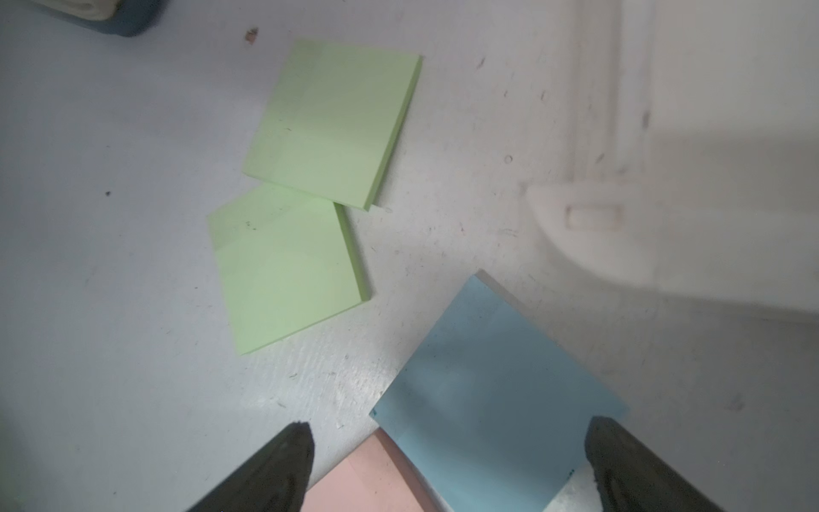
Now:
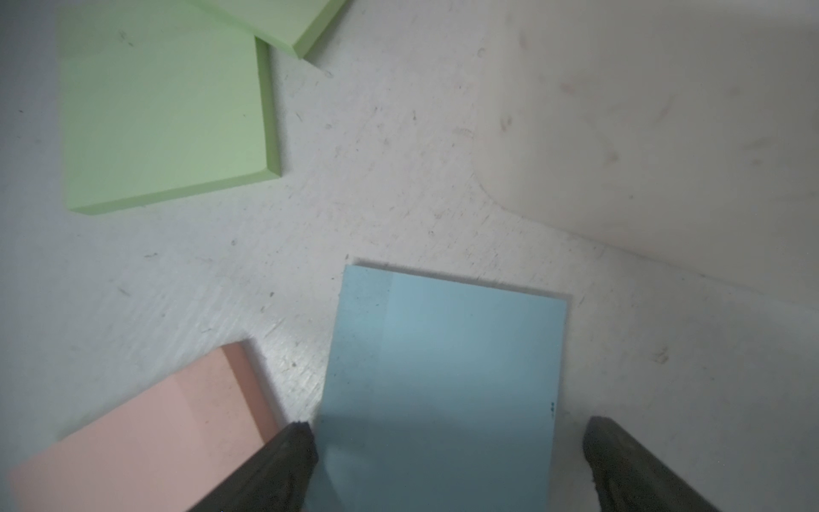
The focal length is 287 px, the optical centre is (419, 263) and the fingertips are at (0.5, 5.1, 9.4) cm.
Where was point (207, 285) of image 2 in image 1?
[335, 392]
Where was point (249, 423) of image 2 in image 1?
[406, 491]
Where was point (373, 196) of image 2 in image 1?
[442, 301]
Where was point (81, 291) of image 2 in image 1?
[254, 408]
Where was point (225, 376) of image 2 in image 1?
[382, 456]
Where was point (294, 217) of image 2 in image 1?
[385, 330]
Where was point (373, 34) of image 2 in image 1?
[416, 168]
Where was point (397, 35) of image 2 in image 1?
[435, 164]
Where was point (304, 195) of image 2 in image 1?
[389, 310]
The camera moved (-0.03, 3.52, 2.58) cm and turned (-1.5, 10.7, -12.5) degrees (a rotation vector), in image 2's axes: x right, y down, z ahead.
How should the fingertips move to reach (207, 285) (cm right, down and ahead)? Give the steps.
Same point in image 1: (335, 392)
Lens distortion: small, but non-square pixels can throw off triangulation
Depth ≈ 10.6 cm
Right of the camera = (x - centre x) × depth / focal length = (207 - 419) × 10.6 / 287 = -7.8 cm
Down from the camera = (y - centre y) × depth / focal length = (285 - 263) × 10.6 / 287 = 0.8 cm
From the fingertips = (right, down, depth) - fingertips = (-7.8, 0.8, 10.6) - (0.5, 5.1, 9.4) = (-8.3, -4.3, 1.2) cm
Is that point where the fingertips would close? no
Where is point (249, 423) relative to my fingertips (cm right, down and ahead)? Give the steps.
Same point in image 1: (406, 491)
Lens distortion: small, but non-square pixels can throw off triangulation
Depth ≈ 9.5 cm
Right of the camera ≈ -5.7 cm
Down from the camera ≈ 5.0 cm
From the fingertips = (right, down, depth) - fingertips = (-5.7, 5.0, 9.5) - (0.5, 5.1, 9.4) = (-6.2, -0.1, 0.1) cm
Is that point where the fingertips would close? no
